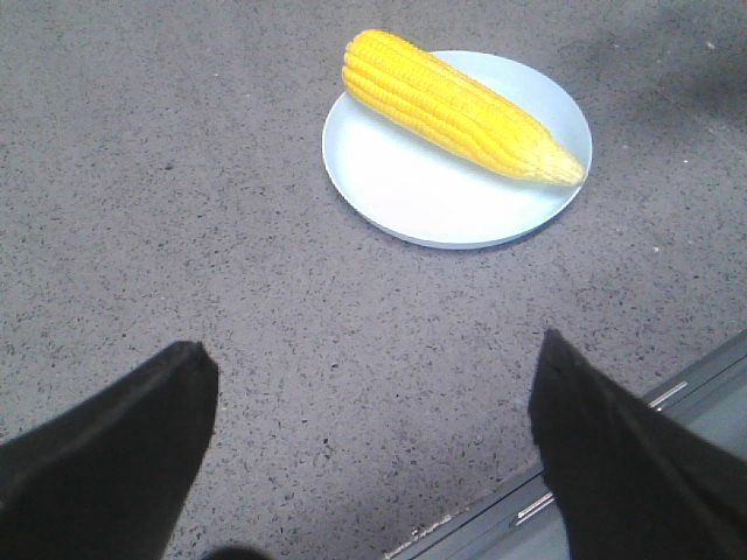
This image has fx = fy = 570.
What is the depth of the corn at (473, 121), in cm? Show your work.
True size ≈ 17.8 cm
Endpoints: (346, 52), (581, 179)
Apparent size = sqrt((581 - 346)^2 + (179 - 52)^2) = 267 px
Depth = focal length * true size / apparent size = 570 * 17.8 / 267 = 38.0 cm
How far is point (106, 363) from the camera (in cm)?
33.1
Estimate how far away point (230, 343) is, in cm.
33.4
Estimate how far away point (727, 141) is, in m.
0.400
